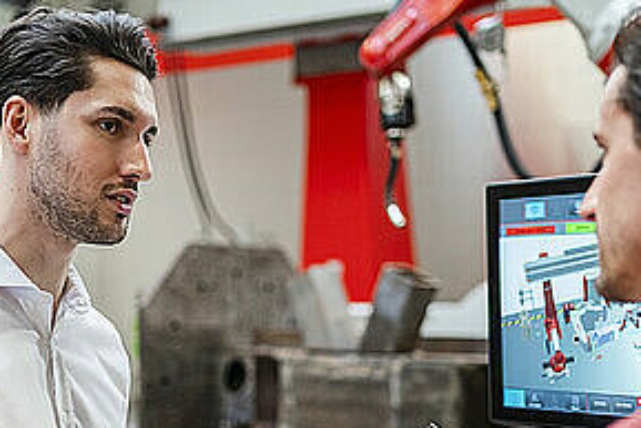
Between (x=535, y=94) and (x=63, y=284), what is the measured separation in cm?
360

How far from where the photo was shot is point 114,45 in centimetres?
142

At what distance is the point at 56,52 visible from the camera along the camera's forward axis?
139cm

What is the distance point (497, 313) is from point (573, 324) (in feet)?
0.44

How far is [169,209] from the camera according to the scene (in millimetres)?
5608

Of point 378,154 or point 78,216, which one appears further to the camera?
point 378,154

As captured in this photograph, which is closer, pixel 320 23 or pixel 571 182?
pixel 571 182

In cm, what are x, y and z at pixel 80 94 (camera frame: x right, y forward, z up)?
(-29, 138, 15)

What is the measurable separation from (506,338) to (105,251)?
3516 mm

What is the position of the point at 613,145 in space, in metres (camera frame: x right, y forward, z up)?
(0.20, 0.76, 0.05)

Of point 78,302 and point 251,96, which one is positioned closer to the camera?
point 78,302

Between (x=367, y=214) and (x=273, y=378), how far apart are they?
4.82 feet

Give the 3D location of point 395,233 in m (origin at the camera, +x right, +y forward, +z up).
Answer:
(0.34, 5.03, -0.09)

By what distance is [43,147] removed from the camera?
4.48 feet

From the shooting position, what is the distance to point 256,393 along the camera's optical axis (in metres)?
3.72

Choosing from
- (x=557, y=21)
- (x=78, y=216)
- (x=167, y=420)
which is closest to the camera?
(x=78, y=216)

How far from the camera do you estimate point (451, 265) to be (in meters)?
5.03

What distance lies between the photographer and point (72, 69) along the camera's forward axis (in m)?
1.38

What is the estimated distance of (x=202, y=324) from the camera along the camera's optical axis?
380 cm

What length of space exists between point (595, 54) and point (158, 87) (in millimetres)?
3718

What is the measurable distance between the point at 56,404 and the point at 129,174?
30 centimetres

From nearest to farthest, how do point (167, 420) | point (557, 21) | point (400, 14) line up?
1. point (400, 14)
2. point (167, 420)
3. point (557, 21)

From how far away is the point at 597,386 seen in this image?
1677 millimetres
